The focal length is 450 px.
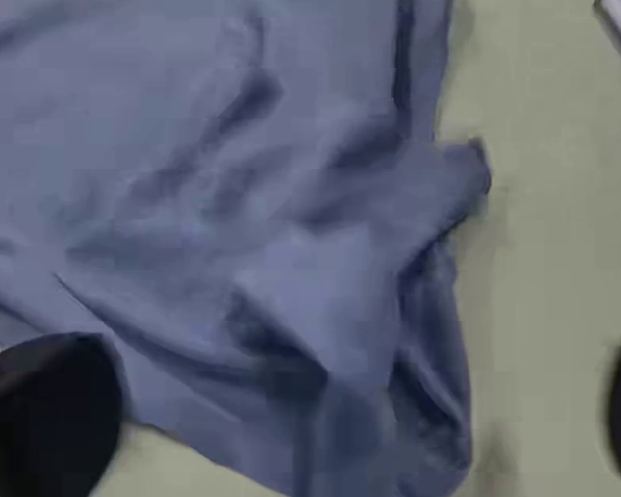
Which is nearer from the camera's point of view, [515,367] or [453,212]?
[515,367]

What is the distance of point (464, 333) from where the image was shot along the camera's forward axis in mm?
162

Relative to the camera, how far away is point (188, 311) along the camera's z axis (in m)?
0.175

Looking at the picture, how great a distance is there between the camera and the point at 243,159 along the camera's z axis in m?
0.209

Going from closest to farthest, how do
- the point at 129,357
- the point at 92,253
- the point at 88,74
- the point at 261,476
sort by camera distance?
the point at 261,476, the point at 129,357, the point at 92,253, the point at 88,74

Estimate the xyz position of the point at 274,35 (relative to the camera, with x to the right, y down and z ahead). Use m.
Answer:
(-0.025, -0.133, 0.262)

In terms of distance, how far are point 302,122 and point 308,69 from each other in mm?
44

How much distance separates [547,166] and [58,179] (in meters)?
0.258

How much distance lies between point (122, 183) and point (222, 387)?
0.114m

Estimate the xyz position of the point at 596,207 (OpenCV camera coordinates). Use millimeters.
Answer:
(133, -12, 183)

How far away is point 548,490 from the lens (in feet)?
0.418

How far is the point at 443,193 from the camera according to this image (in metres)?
0.180

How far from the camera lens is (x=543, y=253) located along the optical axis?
175 mm

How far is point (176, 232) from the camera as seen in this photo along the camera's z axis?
0.633ft

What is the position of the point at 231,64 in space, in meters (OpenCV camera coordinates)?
(-0.049, -0.108, 0.252)

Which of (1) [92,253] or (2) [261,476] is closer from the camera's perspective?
(2) [261,476]

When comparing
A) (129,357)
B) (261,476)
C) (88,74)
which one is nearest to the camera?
(261,476)

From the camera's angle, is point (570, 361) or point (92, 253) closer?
point (570, 361)

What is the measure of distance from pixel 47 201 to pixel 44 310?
0.071 metres

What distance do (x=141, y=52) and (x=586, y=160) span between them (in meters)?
0.290

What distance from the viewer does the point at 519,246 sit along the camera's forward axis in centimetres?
17.9

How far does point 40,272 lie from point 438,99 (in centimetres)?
22.5

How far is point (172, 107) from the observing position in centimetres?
24.2
